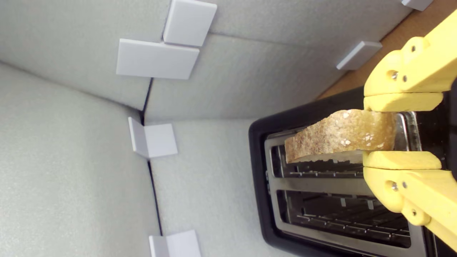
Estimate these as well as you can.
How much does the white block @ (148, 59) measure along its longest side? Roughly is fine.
around 13 cm
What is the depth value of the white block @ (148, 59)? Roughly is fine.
around 44 cm
